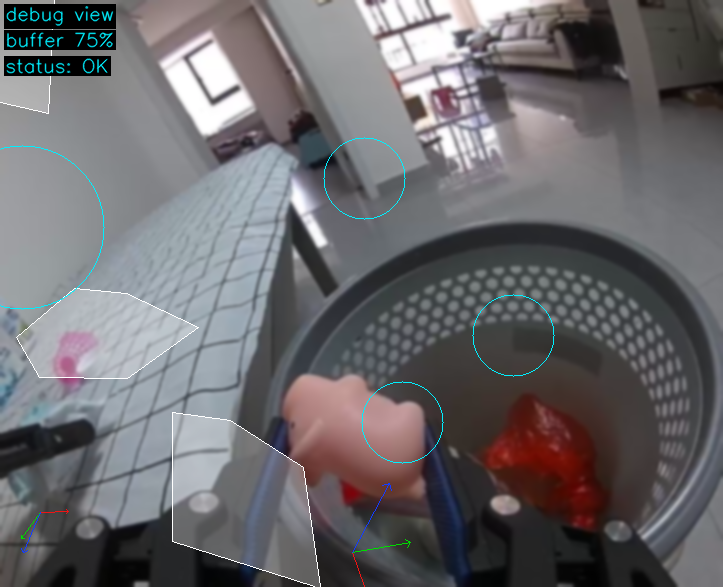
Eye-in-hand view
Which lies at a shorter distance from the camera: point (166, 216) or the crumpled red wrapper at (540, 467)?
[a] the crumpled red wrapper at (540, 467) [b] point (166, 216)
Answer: a
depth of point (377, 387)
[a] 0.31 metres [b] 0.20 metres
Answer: a
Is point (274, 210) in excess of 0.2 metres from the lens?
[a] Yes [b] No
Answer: a
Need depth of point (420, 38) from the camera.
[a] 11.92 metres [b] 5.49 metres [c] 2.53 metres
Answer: b
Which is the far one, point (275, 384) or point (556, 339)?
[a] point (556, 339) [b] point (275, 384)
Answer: a
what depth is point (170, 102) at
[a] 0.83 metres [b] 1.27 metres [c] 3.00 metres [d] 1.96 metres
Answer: d
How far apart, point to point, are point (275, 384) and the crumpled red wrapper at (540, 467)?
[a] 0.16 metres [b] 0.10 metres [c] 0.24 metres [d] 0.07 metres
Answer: c
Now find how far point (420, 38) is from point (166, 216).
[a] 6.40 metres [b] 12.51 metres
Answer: a
